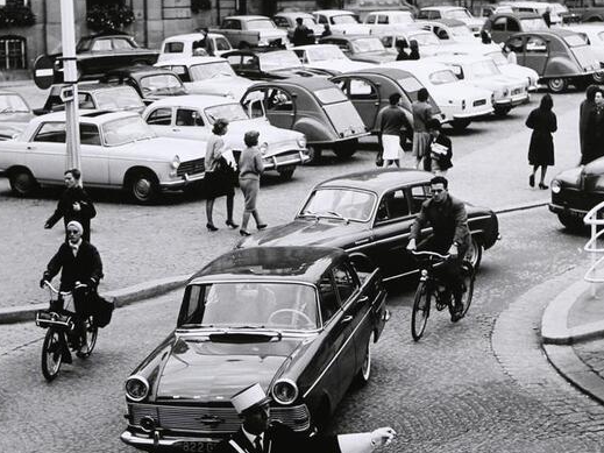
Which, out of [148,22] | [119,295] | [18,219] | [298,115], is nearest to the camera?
[119,295]

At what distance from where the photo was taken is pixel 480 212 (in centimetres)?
1577

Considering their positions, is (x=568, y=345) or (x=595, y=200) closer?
(x=568, y=345)

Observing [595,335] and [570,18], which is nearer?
[595,335]

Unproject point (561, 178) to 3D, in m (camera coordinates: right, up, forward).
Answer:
(3.55, 0.66, 17.71)

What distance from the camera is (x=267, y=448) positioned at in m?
6.61

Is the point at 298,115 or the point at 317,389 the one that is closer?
the point at 317,389

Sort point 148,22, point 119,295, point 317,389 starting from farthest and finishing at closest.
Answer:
point 148,22
point 119,295
point 317,389

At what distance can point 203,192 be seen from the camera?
70.9 feet

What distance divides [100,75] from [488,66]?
9903mm

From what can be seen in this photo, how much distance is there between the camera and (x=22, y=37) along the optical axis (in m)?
40.8

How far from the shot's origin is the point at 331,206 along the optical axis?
14.8m

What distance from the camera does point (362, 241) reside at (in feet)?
46.7

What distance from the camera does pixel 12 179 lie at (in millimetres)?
22086

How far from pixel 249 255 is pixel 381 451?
8.24ft

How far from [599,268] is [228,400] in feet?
24.3

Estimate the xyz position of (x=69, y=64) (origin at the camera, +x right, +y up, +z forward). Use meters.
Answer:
(-3.39, 2.36, 18.27)

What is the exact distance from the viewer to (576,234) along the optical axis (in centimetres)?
1784

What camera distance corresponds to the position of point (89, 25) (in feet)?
136

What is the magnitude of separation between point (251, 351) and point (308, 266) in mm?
1304

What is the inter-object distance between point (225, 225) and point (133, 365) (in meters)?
6.73

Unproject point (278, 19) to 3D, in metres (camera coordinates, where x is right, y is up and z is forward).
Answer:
(-0.80, 7.15, 43.73)

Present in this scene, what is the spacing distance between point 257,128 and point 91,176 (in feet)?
10.5
